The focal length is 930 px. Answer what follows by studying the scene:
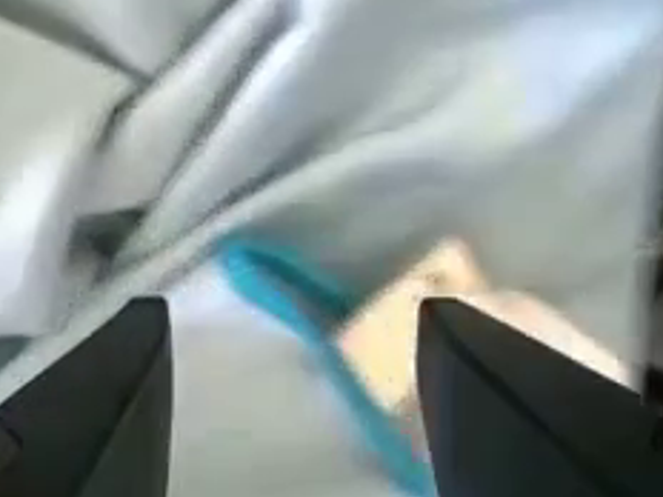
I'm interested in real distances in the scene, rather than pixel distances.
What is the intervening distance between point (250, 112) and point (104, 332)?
81 millimetres

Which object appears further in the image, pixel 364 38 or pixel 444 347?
pixel 364 38

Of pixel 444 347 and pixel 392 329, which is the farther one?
pixel 392 329

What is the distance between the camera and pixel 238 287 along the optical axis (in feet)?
0.581

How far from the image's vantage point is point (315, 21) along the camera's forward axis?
15.8cm

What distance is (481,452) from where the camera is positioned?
0.297 ft

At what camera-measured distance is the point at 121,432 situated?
0.073 meters

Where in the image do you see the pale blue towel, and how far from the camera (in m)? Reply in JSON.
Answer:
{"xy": [147, 141], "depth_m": 0.165}

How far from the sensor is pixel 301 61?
162mm

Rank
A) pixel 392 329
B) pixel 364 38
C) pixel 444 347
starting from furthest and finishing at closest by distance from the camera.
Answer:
pixel 392 329, pixel 364 38, pixel 444 347

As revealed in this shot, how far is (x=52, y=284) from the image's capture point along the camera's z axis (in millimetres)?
165

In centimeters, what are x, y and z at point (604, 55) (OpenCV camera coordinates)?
(5.2, -3.8, 18.4)

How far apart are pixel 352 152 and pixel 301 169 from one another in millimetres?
10

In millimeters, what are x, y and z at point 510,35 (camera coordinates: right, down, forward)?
(33, -40, 177)

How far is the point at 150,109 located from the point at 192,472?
0.240 feet

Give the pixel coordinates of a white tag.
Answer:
[438,281]

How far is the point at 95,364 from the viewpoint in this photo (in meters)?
0.084

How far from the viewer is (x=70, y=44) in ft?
0.506

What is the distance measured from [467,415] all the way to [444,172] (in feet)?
0.322
